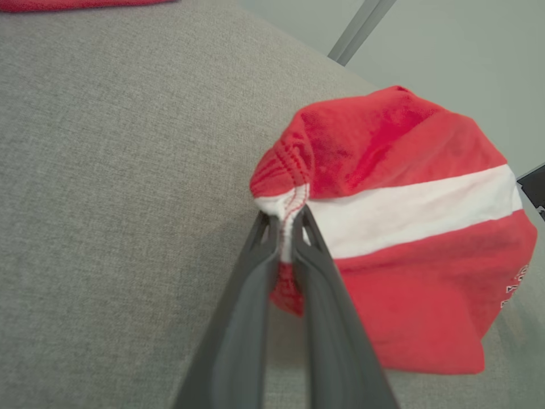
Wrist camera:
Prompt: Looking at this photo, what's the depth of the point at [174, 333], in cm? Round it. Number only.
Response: 12

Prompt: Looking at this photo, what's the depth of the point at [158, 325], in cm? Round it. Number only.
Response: 12

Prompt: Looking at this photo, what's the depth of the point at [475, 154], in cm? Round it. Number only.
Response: 16

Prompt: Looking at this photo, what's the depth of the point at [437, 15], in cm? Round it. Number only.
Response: 61

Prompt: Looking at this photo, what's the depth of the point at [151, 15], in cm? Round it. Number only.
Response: 21

